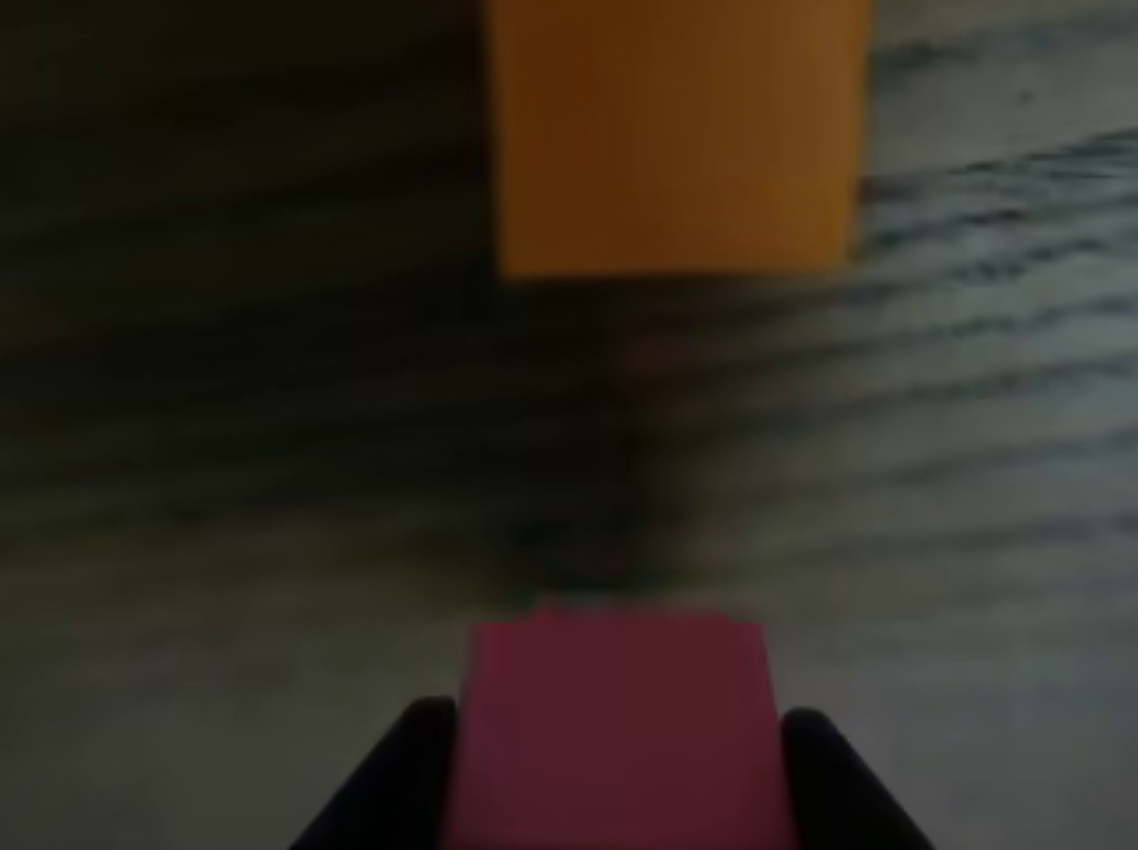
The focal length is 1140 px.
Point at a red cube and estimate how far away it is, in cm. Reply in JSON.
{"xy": [614, 841], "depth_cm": 7.8}
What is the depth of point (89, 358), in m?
0.115
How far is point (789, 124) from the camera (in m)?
0.077
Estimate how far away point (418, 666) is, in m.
0.131
